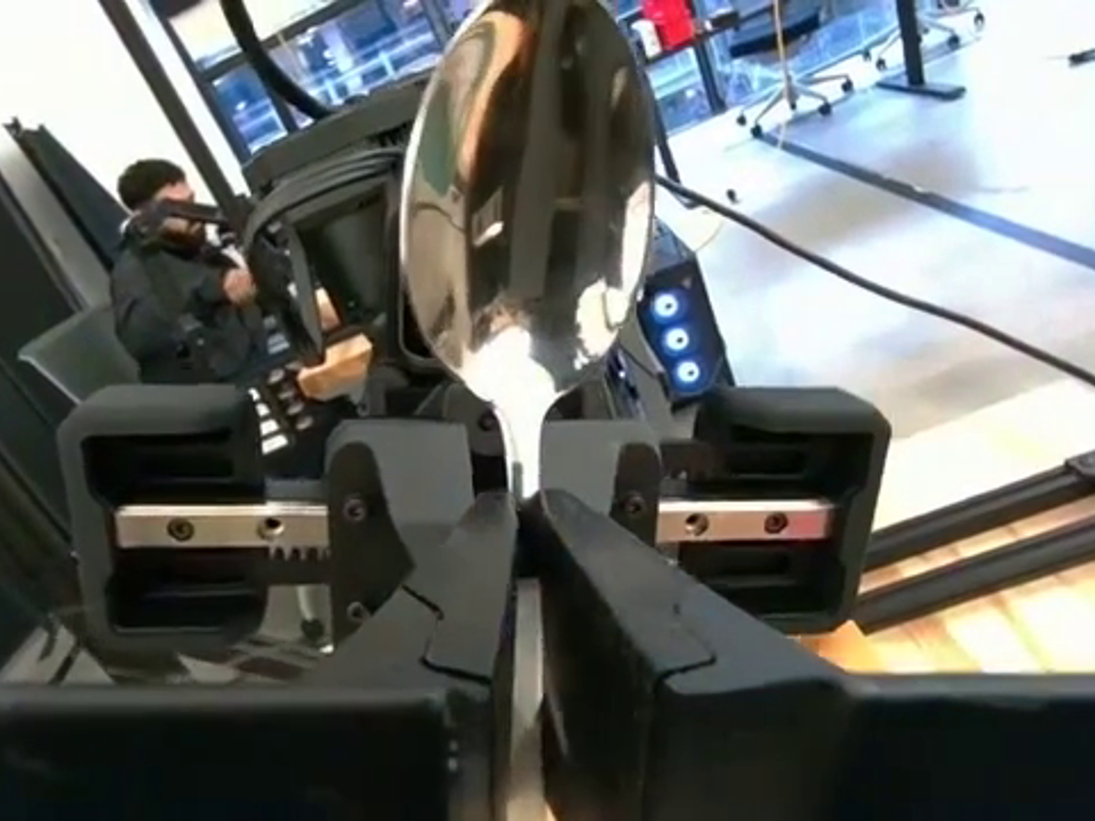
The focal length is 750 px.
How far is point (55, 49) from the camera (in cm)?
293.2
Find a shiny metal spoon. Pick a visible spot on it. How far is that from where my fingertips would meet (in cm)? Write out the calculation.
Where the fingertips would meet: at (541, 533), depth: about 10.9 cm
Shiny metal spoon: at (530, 151), depth: about 12.0 cm
Ahead = object depth - fingertip depth = 12.0 - 10.9 = 1.1 cm
Right of the fingertips: about -0.1 cm
Down from the fingertips: about -6.0 cm
Straight-line distance = sqrt(ahead^2 + right^2 + down^2) = sqrt(1.1^2 + (-0.1)^2 + (-6.0)^2) = 6.1 cm
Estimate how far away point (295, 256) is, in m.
0.236
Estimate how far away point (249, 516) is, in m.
0.171
